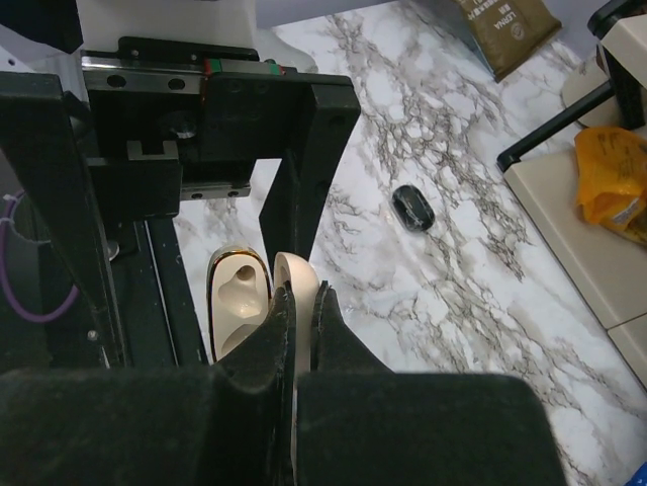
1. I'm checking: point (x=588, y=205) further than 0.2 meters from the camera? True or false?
true
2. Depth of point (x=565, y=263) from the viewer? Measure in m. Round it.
0.48 meters
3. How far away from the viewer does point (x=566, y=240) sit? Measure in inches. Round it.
19 inches
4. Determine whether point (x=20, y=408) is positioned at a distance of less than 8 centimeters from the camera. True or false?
true
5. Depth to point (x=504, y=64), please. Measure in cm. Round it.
63 centimeters
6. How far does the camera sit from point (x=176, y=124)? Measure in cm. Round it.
16 centimeters
